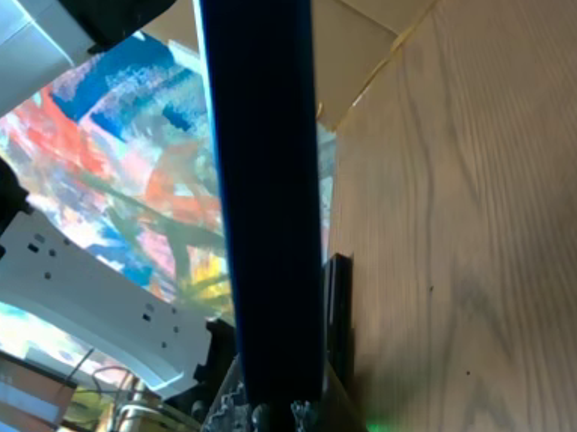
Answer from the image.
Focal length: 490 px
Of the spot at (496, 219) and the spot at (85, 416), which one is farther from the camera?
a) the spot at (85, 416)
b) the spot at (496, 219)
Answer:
a
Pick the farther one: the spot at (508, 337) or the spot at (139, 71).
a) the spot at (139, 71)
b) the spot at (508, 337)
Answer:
a
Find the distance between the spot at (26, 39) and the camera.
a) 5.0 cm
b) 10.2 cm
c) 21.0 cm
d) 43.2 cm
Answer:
c
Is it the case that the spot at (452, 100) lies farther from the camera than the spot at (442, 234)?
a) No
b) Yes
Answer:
b
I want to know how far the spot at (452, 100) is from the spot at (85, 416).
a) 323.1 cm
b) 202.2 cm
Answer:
b
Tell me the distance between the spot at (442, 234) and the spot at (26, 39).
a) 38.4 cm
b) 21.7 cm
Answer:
a
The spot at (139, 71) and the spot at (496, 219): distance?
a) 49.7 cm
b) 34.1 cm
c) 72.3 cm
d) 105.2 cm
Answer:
c
